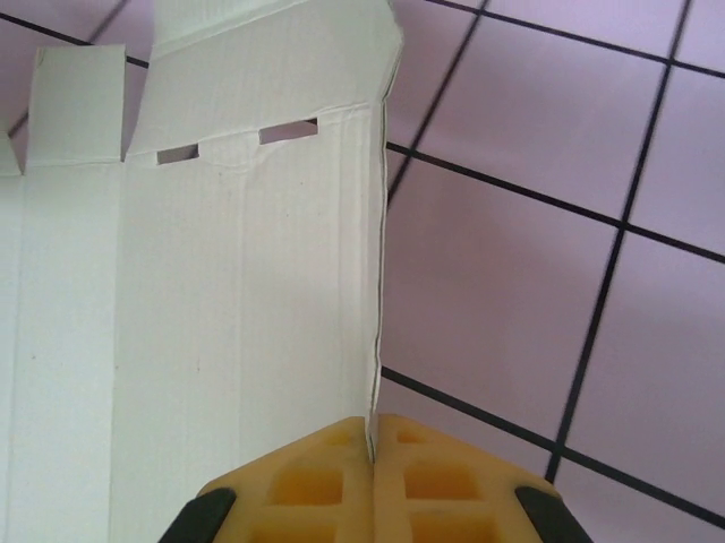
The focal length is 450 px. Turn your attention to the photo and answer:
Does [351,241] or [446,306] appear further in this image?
[446,306]

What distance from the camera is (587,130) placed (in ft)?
0.698

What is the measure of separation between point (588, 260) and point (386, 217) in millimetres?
89

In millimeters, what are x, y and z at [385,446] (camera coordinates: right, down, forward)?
(4, 29, 75)

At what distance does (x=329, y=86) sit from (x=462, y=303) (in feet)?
0.342

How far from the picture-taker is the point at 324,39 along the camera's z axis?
0.125 metres

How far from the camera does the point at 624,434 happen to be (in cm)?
16.5

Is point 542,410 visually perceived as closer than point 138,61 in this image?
Yes

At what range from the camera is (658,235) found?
0.192 metres

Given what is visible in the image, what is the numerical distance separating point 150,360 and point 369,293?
7.7 cm

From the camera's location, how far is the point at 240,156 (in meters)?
0.132

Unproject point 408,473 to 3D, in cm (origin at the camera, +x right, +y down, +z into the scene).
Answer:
(0.7, 3.1, 6.9)

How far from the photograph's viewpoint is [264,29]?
13.8cm

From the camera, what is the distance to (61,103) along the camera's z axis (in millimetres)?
163

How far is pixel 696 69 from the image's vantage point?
223 mm

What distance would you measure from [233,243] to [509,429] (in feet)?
0.396

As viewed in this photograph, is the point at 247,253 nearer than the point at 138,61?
Yes

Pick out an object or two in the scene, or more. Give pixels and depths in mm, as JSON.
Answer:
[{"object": "paper box", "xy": [238, 272], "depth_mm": 129}]
